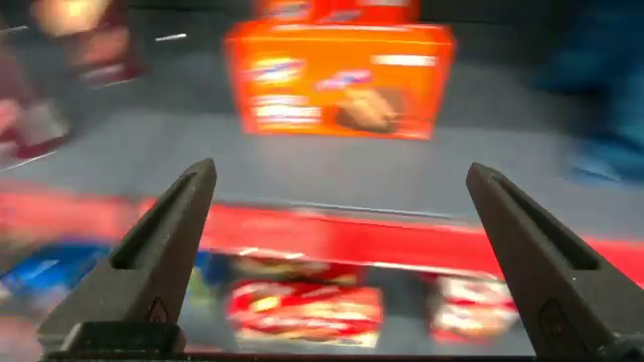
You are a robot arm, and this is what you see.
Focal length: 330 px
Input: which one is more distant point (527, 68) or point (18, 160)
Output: point (527, 68)
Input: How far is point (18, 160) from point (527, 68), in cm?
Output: 57.8 cm
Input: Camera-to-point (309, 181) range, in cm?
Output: 29.2 cm
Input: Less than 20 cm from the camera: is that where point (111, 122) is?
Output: no
